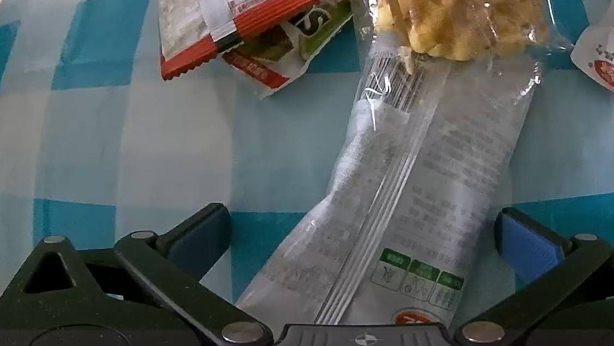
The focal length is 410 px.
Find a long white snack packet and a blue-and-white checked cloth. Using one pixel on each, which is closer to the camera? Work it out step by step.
Long white snack packet: pixel (386, 247), depth: about 13.0 cm
Blue-and-white checked cloth: pixel (73, 139), depth: about 16.0 cm
Depths: 13.0 < 16.0
Closer to the camera: long white snack packet
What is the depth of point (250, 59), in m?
0.149
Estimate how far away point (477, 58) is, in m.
0.138
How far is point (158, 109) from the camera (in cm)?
16.4
